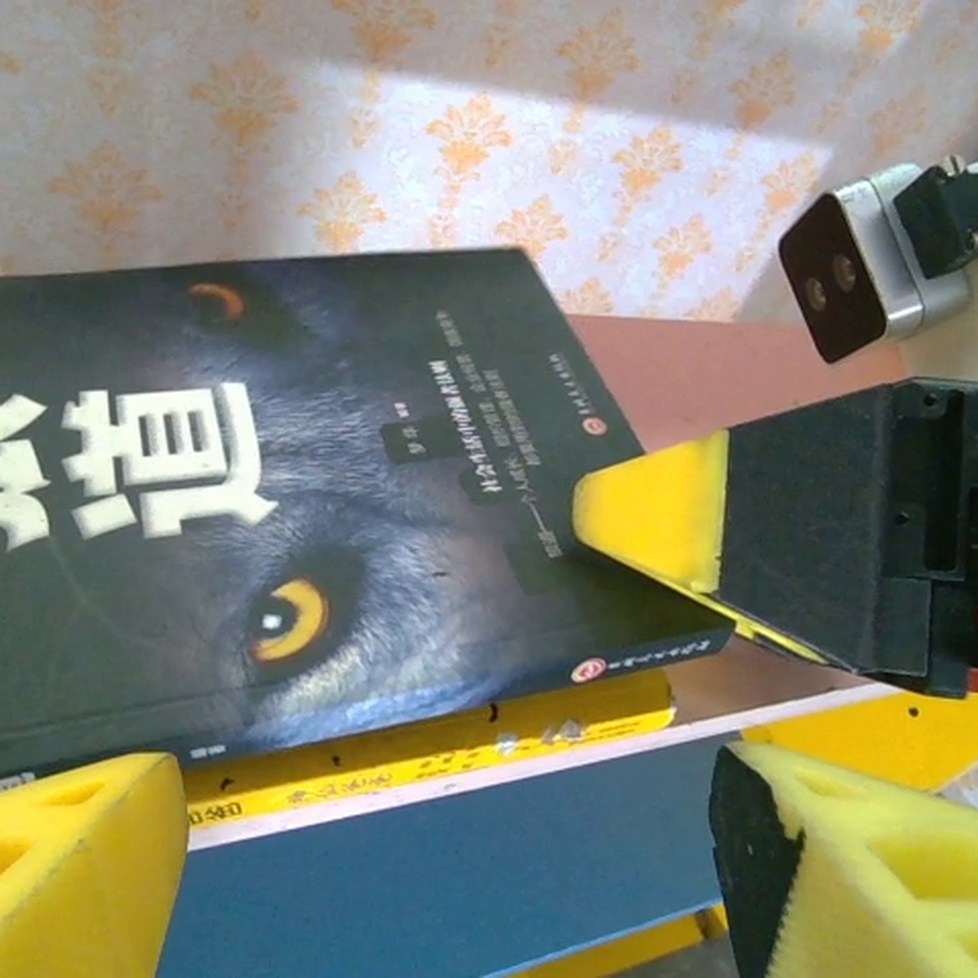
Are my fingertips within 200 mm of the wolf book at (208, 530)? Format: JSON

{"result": true}

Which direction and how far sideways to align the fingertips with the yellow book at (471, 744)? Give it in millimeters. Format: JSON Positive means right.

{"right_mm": 5}

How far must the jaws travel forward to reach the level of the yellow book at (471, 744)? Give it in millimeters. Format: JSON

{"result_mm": 71}

